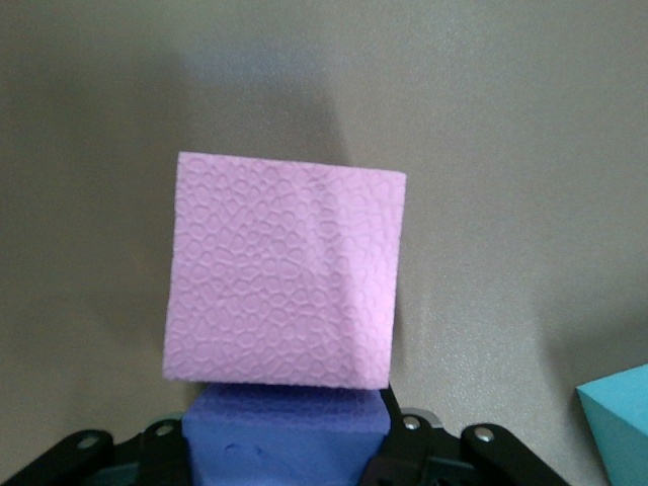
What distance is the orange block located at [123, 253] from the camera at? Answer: I don't see the orange block anywhere in the frame.
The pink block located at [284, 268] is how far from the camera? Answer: Its depth is about 98 mm.
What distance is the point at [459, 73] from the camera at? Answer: Somewhere near 163 mm.
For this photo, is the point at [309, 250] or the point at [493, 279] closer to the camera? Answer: The point at [309, 250] is the nearer one.
